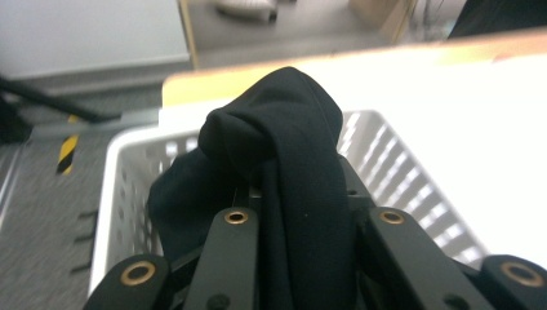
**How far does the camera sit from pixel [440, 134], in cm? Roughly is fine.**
Pixel [440, 134] sits about 33 cm away.

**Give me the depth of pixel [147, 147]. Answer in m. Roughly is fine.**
It's about 0.21 m away.

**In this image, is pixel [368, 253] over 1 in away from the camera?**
yes

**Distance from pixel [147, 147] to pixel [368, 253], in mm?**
I get 181 mm.

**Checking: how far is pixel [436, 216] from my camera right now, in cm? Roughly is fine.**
I'd say 19 cm.

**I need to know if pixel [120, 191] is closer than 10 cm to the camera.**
no

